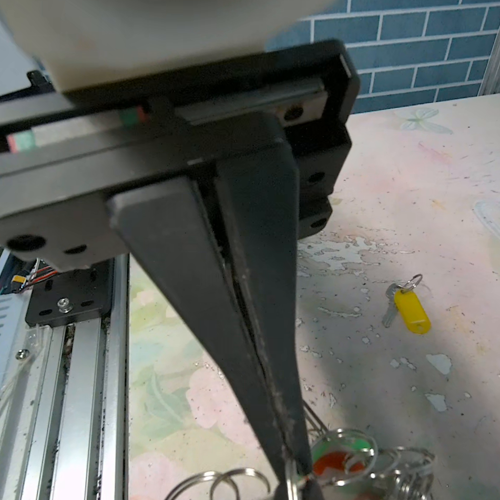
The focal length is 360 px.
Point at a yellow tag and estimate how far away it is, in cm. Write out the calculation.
Location: (408, 305)
Opposite edges: (401, 291), (423, 333)
Size in pixels = sqrt((423 - 401)**2 + (333 - 291)**2) = 47 px
Physical size ~ 4.4 cm
Depth = focal length * physical size / size in pixels = 360 * 4.4 / 47 = 33.7 cm
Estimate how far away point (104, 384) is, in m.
0.29
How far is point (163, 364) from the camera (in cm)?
29.6
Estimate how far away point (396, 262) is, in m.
0.38
